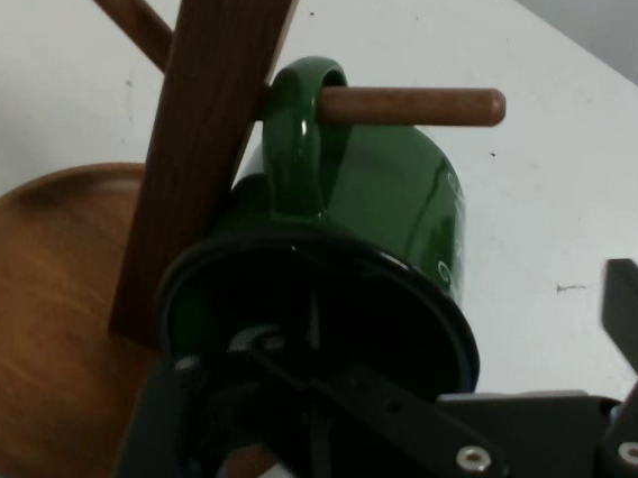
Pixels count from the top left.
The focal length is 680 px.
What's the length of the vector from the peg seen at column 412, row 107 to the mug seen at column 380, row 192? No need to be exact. 3 cm
